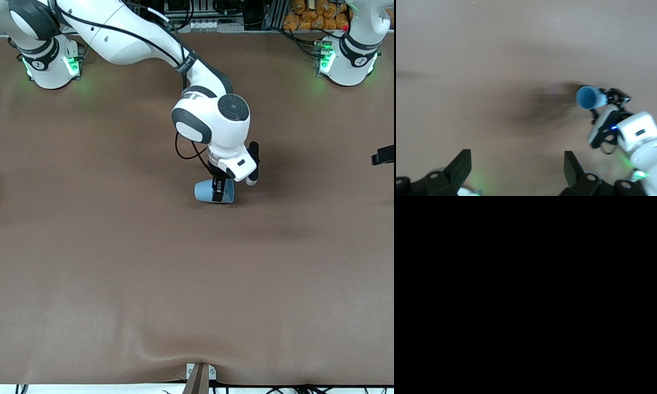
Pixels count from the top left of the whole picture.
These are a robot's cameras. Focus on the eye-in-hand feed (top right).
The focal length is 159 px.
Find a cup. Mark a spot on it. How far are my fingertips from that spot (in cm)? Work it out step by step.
Where the fingertips would meet: at (517, 159), depth ≈ 16.4 cm
Cup: at (589, 97), depth ≈ 49.8 cm
Forward = object depth - fingertip depth = 49.8 - 16.4 = 33.4 cm
Right of the fingertips ≈ 20.6 cm
Down from the fingertips ≈ -6.8 cm
Distance = √(forward² + right² + down²) = √(33.4² + 20.6² + (-6.8)²) = 39.8 cm
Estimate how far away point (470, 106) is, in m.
0.49
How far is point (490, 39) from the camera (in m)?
0.43
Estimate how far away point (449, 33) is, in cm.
39.8
